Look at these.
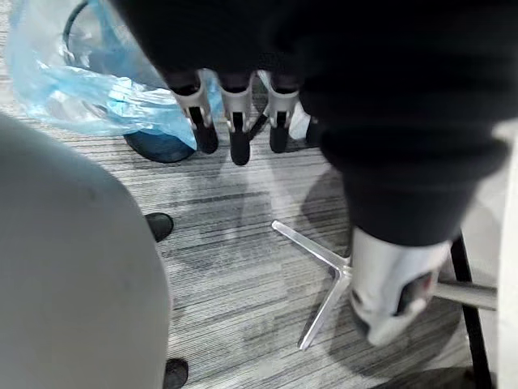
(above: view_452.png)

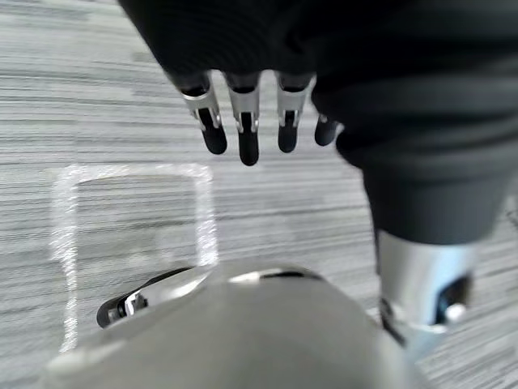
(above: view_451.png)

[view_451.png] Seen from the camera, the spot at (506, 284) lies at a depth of 92 centimeters.
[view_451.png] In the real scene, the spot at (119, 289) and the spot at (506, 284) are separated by 128 centimeters, point to point.
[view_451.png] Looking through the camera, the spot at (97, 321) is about 47 centimeters away.
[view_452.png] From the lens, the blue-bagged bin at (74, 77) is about 24 centimeters away.
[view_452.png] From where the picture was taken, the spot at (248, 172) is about 64 centimeters away.
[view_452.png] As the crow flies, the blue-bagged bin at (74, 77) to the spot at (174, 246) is 38 centimeters.
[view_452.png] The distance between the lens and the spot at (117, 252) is 15 centimeters.
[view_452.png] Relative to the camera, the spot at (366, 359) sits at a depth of 69 centimeters.
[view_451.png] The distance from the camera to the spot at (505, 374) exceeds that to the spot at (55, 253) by 35 centimeters.
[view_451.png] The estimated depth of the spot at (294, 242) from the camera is 63 centimeters.
